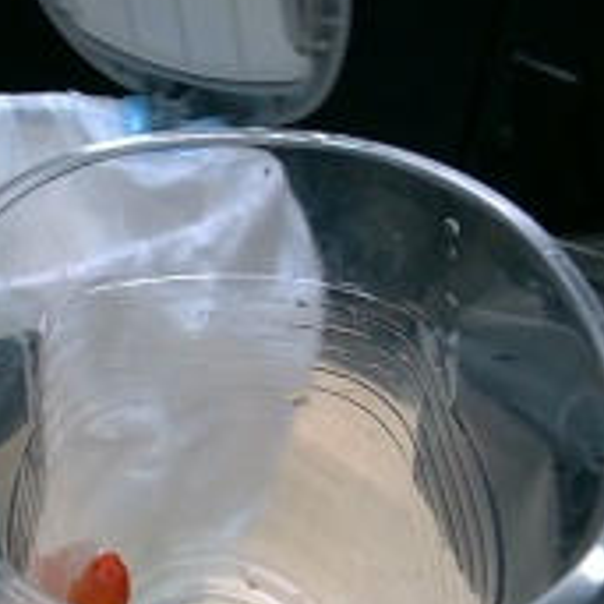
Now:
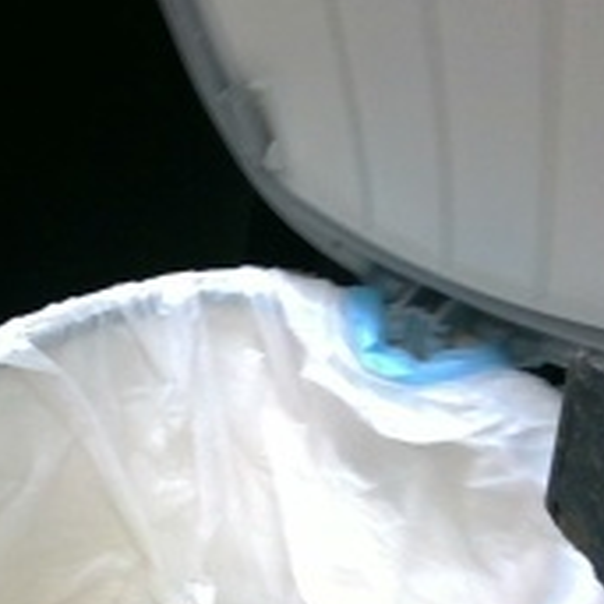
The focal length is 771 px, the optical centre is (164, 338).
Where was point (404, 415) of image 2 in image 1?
[158, 168]
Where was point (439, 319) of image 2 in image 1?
[183, 104]
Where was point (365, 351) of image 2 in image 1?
[134, 133]
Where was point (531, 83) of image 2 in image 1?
out of view
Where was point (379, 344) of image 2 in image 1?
[145, 129]
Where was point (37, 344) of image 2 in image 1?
out of view
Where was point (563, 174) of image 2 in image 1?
out of view
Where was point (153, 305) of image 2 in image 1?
out of view
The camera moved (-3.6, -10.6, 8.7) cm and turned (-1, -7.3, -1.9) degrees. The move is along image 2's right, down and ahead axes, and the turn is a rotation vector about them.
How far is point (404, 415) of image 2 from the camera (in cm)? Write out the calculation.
Match in image 1: (158, 168)
Lens distortion: small
With the camera's turn undone = (158, 168) rotated by (1, 7.3, 1.9) degrees = (263, 154)
Parallax in y = 154 - 415 = -261 px
Pixels from centre = 154 - 338 = -184 px
Depth = (focal length * move down - pixels from centre * move ahead) / parallax = (771 * (-10.6) - (-184) * 8.7) / (-261) = (-8172.6 - (-1600.8)) / (-261) = -6571.8 / (-261) = 25.2 cm
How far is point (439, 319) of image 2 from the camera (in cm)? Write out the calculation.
Match in image 1: (183, 104)
Lens distortion: small
With the camera's turn undone = (183, 104) rotated by (1, 7.3, 1.9) degrees = (291, 89)
Parallax in y = 89 - 319 = -230 px
Pixels from centre = 89 - 338 = -249 px
Depth = (focal length * move down - pixels from centre * move ahead) / parallax = (771 * (-10.6) - (-249) * 8.7) / (-230) = (-8172.6 - (-2166.3)) / (-230) = -6006.3 / (-230) = 26.1 cm
